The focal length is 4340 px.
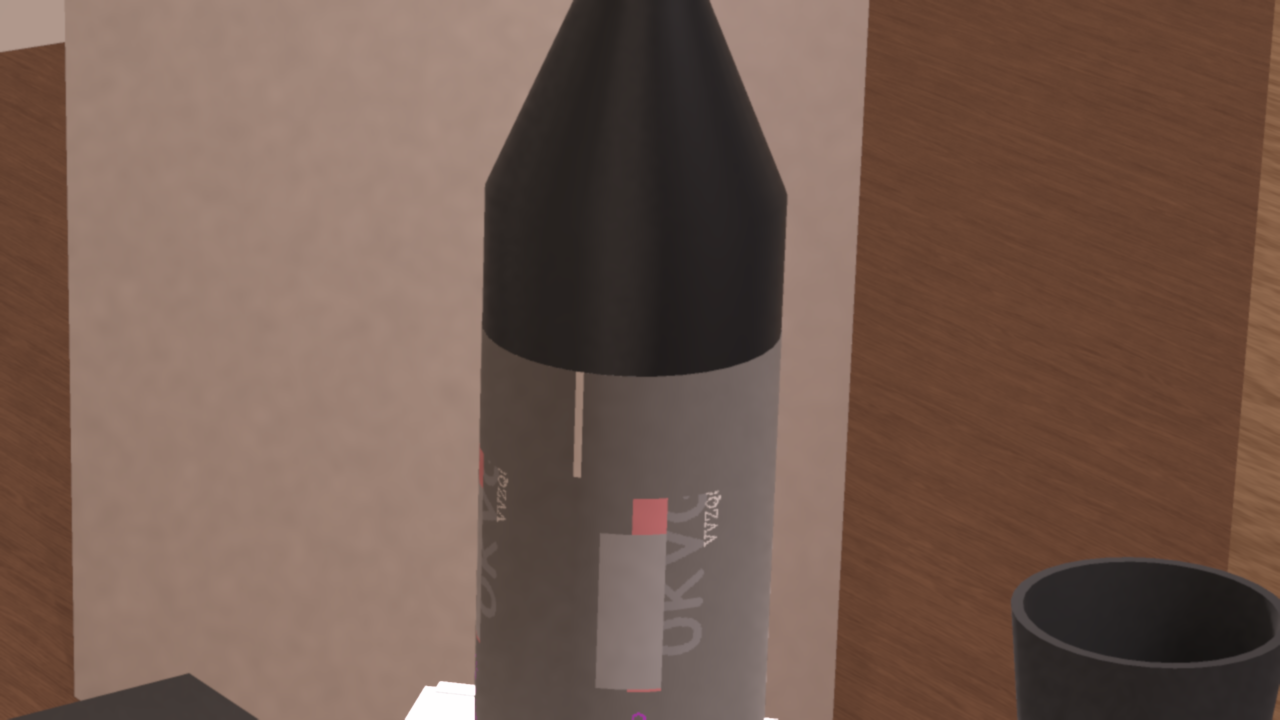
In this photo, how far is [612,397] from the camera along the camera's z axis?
1.07 m

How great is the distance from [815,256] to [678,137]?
2335 millimetres

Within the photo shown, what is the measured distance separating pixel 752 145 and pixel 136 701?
1.07 metres

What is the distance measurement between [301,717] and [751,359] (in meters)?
2.71

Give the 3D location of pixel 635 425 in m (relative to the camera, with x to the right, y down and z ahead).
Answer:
(-0.001, 0.016, 1.070)

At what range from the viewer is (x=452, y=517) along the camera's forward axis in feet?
11.45

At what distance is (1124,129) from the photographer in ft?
19.55

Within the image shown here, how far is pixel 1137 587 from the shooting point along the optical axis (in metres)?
1.11

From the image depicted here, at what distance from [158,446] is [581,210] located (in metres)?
2.84

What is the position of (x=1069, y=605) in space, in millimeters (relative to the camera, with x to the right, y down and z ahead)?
(109, 63, 1107)

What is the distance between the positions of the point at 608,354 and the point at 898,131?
4875 mm

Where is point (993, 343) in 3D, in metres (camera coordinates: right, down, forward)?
(0.416, -0.019, 5.116)

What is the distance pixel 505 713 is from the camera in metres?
1.11

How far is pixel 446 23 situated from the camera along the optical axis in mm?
3368

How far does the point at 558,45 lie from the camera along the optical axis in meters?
1.07

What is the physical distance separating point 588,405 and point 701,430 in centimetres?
2.9

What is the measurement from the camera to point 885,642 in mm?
4278

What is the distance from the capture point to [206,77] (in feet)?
12.08
